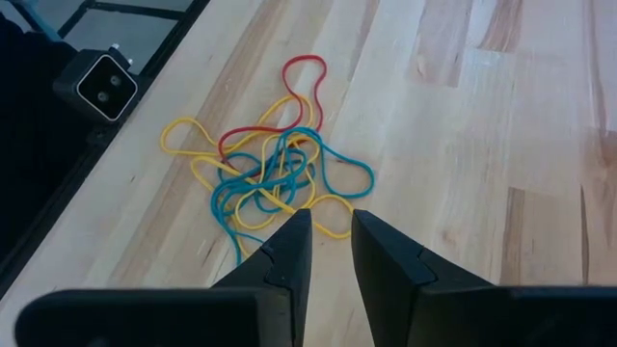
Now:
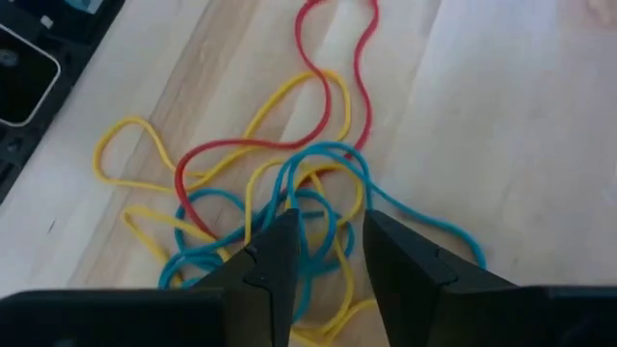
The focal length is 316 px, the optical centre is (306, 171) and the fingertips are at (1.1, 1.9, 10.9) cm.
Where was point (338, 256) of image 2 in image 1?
[309, 178]
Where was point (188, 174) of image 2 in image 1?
[224, 146]
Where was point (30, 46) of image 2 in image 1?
[125, 74]
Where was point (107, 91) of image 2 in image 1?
[165, 104]
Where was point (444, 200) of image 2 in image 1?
[357, 152]
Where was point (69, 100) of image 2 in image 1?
[137, 109]
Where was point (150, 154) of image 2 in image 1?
[198, 137]
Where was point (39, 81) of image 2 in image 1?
[124, 95]
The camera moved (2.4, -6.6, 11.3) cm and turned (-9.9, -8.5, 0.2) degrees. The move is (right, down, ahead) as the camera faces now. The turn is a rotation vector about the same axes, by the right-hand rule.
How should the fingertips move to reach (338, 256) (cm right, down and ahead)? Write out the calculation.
Match in image 1: (309, 178)
Lens distortion: small
With the camera's turn undone = (309, 178) rotated by (9.9, 8.5, -0.2) degrees = (357, 123)
Shift in y = 123 - 256 = -133 px
Pixels from centre = 123 - 171 = -48 px
Depth = (focal length * move down - pixels from centre * move ahead) / shift = (316 * (-6.6) - (-48) * 11.3) / (-133) = (-2085.6 - (-542.4)) / (-133) = -1543.2 / (-133) = 11.6 cm
Right of the camera = (x - centre x) * depth / focal length = (338 - 306) * 11.6 / 316 = 1.2 cm
Down from the camera = (y - centre y) * depth / focal length = (256 - 171) * 11.6 / 316 = 3.1 cm
From the fingertips = (right, down, depth) - fingertips = (1.2, 3.1, 11.6) - (1.1, 1.9, 10.9) = (0.1, 1.2, 0.7) cm
Would the fingertips close on that exact spot? maybe
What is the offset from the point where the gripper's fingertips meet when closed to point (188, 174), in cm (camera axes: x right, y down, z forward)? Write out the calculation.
Match in image 1: (224, 146)
Lens distortion: small
With the camera's turn undone = (224, 146) rotated by (9.9, 8.5, -0.2) degrees = (271, 91)
Shift in x = 271 - 188 = 83 px
Pixels from centre = 271 - 306 = -35 px
Depth = (focal length * move right - pixels from centre * move ahead) / shift = (316 * 2.4 - (-35) * 11.3) / 83 = (758.4 - (-395.5)) / 83 = 1153.9 / 83 = 13.9 cm
Right of the camera = (x - centre x) * depth / focal length = (188 - 306) * 13.9 / 316 = -5.2 cm
Down from the camera = (y - centre y) * depth / focal length = (174 - 171) * 13.9 / 316 = 0.1 cm
From the fingertips = (right, down, depth) - fingertips = (-5.2, 0.1, 13.9) - (1.1, 1.9, 10.9) = (-6.3, -1.8, 3.0) cm
Would the fingertips close on that exact spot? no
